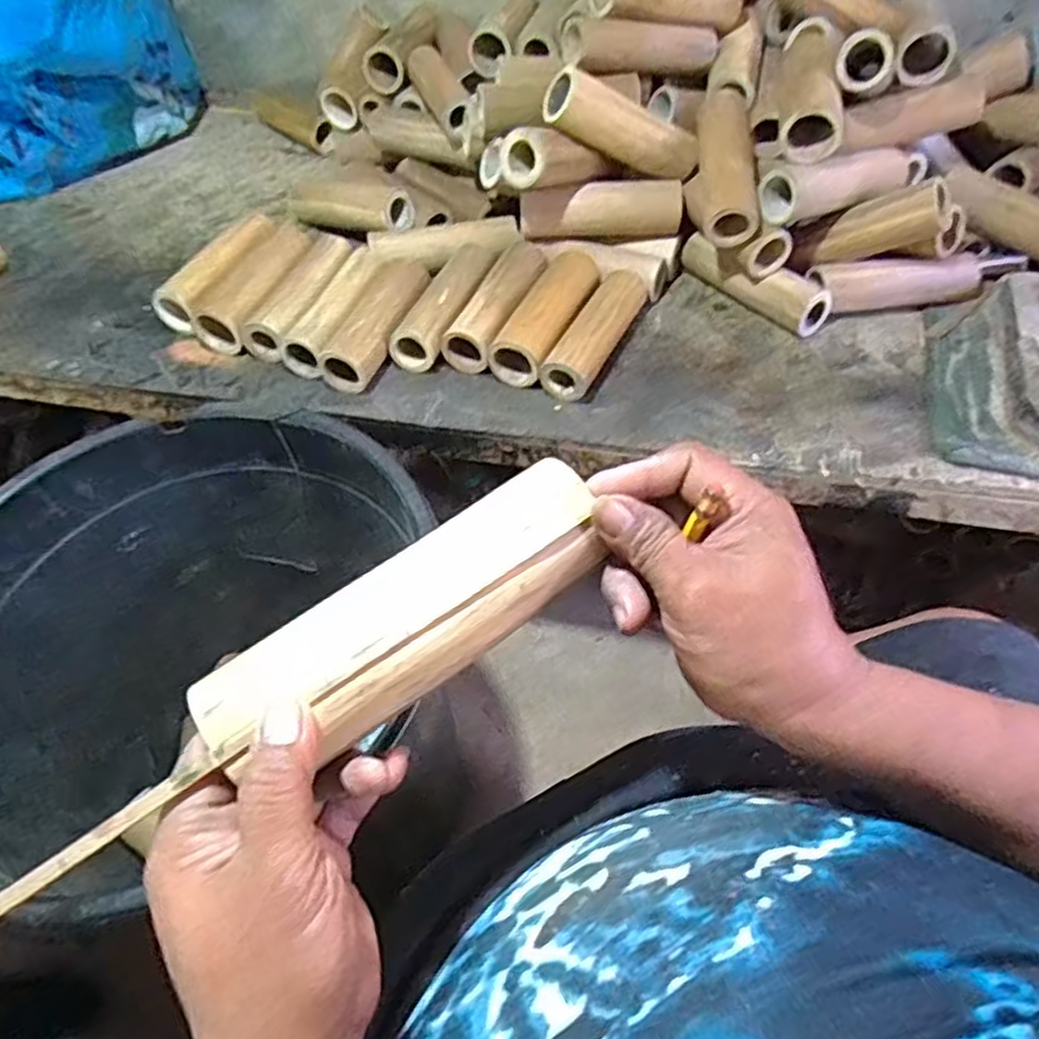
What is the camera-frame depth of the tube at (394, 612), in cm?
29.4
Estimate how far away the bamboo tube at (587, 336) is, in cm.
77.7
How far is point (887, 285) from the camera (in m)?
0.777
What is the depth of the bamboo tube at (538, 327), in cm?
78.8
